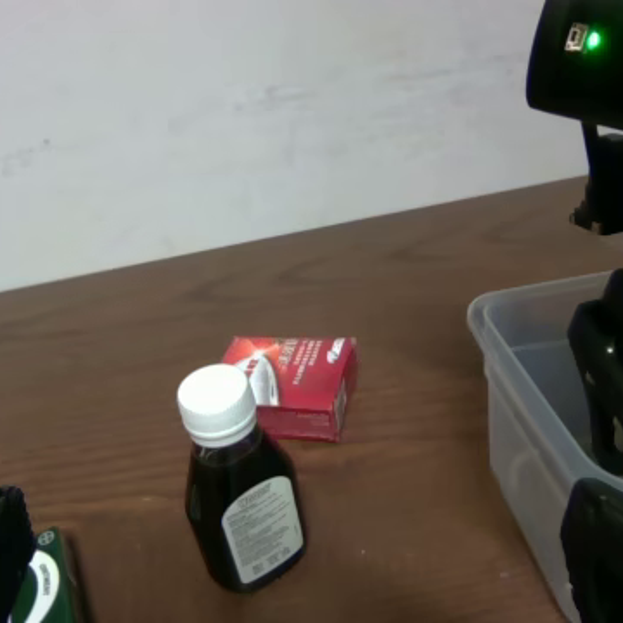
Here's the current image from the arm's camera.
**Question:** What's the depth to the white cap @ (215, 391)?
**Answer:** 22.1 centimeters

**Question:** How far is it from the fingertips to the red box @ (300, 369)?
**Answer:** 25.5 centimeters

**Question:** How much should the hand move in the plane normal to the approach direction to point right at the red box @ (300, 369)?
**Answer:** Right 1.1 centimeters; down 11.3 centimeters

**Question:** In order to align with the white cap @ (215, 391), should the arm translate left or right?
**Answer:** Left

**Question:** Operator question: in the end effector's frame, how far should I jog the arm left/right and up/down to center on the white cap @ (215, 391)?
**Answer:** Left 2.6 centimeters; down 5.3 centimeters

